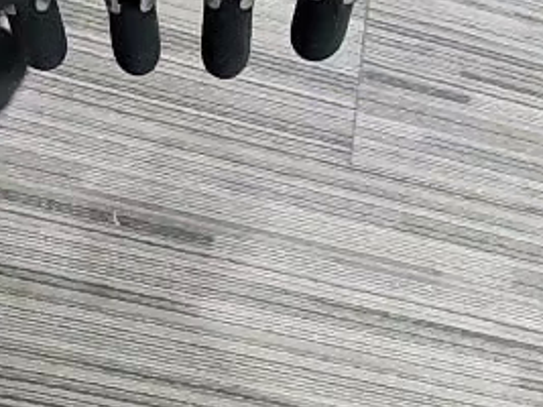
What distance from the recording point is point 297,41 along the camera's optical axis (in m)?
0.185

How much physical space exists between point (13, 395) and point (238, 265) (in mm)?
238

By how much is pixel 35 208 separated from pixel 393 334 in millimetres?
367

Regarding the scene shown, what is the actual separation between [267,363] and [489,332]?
0.234m

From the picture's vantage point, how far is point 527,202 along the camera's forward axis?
74.5 cm

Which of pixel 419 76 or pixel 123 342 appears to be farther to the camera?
pixel 419 76

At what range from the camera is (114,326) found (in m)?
0.568

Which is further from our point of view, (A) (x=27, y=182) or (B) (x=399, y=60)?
(B) (x=399, y=60)

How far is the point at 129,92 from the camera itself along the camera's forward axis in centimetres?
63.7

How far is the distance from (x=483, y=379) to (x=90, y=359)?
384 millimetres

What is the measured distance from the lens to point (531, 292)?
71.3 cm

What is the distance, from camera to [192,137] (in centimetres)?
64.3

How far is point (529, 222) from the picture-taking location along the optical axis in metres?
0.737

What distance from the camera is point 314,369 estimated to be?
61.7cm

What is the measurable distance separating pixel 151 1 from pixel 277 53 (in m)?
0.546

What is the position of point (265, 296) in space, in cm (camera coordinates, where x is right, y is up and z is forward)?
(-0.7, -8.9, 62.2)

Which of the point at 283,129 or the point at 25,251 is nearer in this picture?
the point at 25,251

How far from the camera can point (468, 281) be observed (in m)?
0.694

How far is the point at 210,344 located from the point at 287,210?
0.156 meters

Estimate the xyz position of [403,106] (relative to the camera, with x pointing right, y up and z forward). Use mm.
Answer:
(140, 105, 730)

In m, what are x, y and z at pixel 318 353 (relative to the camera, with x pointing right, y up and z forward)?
(0.043, -0.142, 0.623)
